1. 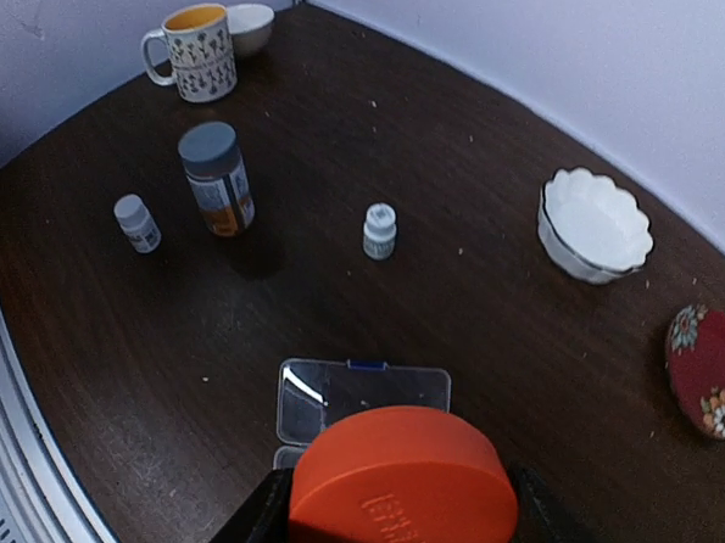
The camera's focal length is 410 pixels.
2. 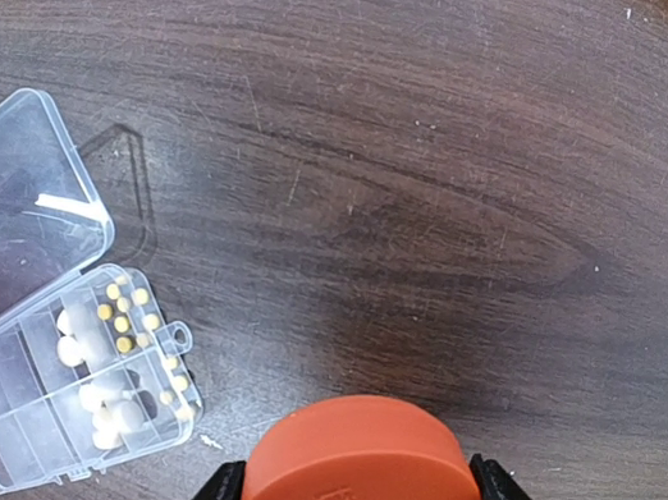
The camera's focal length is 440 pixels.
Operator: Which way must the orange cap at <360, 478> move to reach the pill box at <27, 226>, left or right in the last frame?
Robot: Left.
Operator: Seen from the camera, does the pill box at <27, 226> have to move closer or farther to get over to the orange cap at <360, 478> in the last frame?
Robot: Closer.
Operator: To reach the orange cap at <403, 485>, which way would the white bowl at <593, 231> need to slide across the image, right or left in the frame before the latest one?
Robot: Left.
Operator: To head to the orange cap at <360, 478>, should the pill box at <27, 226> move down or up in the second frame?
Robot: Down.
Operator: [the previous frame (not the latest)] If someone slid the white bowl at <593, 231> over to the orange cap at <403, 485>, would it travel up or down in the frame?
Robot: Down.
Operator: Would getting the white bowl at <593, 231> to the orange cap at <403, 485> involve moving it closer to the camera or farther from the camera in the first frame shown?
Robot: Closer.
